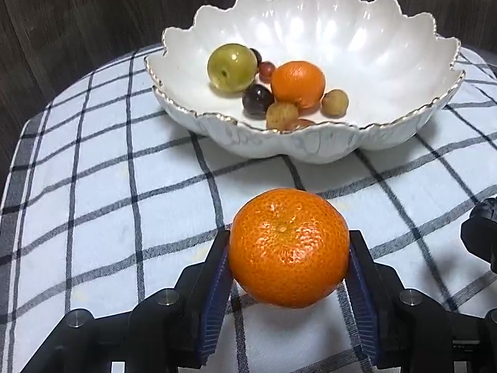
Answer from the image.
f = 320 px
First claim: the green fruit at pixel (230, 65) is nearer the camera than the orange at pixel (287, 236). Second claim: the orange at pixel (287, 236) is nearer the camera than the green fruit at pixel (230, 65). Which is true, the second claim or the first claim?
The second claim.
Taking image rows numbered from the bottom, is the row of the orange at pixel (287, 236) minus the row of the green fruit at pixel (230, 65) negative or positive?
Negative.
